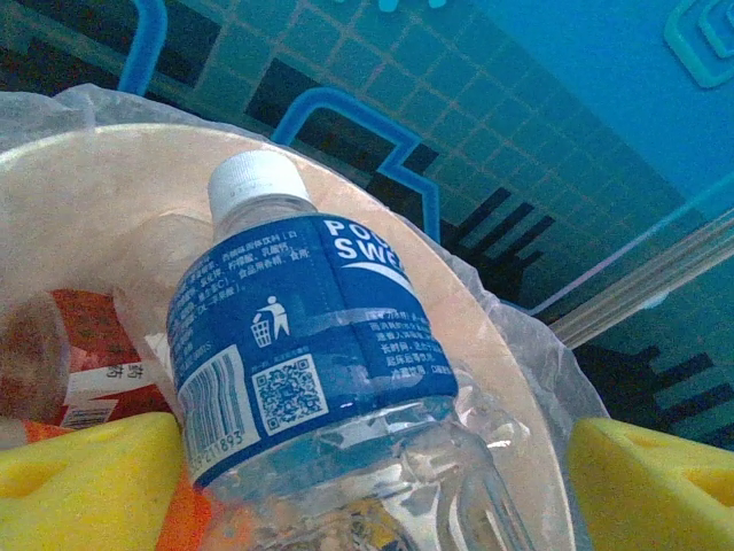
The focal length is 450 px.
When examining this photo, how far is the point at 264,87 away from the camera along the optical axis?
0.346 m

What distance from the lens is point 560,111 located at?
41.2cm

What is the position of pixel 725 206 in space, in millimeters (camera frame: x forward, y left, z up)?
(555, -451, 86)

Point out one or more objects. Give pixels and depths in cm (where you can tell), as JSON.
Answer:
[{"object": "clear bag", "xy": [539, 367]}, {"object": "red label", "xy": [98, 344], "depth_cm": 18.3}, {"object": "bin", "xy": [493, 356], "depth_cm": 25.3}, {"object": "clear plastic bottle", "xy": [310, 333]}]

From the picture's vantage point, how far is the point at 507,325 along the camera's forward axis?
25.4 centimetres

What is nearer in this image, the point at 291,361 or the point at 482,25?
the point at 291,361

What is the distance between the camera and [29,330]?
0.186 metres

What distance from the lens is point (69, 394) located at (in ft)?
0.560

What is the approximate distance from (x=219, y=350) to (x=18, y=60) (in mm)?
340

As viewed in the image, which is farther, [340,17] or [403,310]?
[340,17]

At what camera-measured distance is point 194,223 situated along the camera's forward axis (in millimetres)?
246

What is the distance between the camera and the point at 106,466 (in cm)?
7.0

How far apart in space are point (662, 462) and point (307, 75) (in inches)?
13.54

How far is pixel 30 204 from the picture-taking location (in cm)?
15.0

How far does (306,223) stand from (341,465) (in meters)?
0.047

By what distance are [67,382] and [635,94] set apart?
48.5 cm

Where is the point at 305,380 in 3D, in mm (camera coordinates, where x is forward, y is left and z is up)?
(75, 10, -18)
